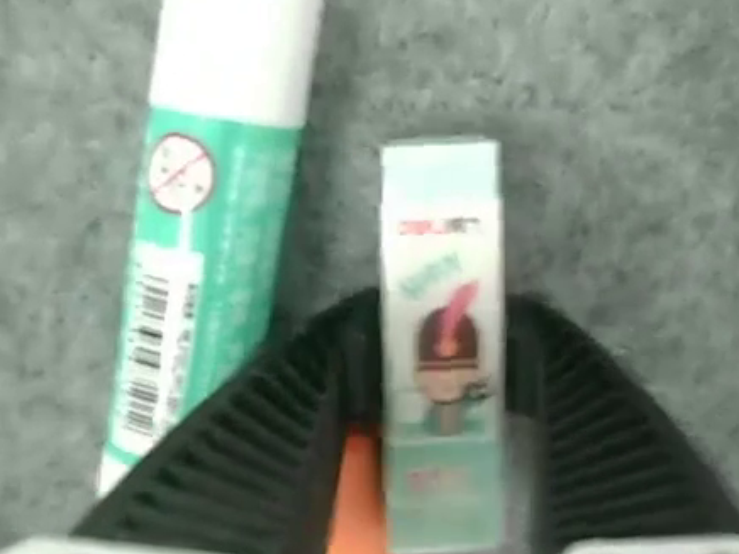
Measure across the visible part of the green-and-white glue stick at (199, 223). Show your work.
Physical size ≈ 1.8 cm
Endpoints: (135, 214), (282, 236)
Apparent size = √((282 − 135)² + (236 − 214)²) = 149 px
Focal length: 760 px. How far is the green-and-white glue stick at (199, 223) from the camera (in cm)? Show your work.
Depth = focal length × physical size / apparent size = 760 × 1.8 / 149 = 9.2 cm
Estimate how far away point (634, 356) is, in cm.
12.5
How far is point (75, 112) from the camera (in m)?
0.109
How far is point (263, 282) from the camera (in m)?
0.101
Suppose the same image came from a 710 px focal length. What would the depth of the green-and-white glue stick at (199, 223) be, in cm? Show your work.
Depth = focal length × physical size / apparent size = 710 × 1.8 / 149 = 8.6 cm
